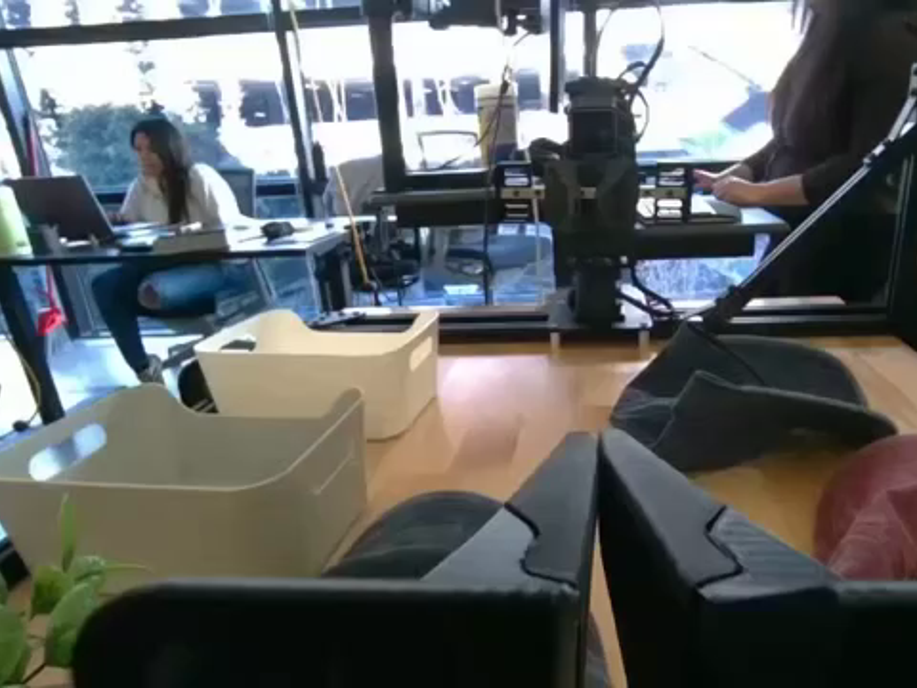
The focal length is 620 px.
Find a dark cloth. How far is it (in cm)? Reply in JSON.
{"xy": [728, 400], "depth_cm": 46.0}
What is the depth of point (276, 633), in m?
0.035
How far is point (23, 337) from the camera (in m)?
2.720
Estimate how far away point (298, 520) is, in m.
0.347
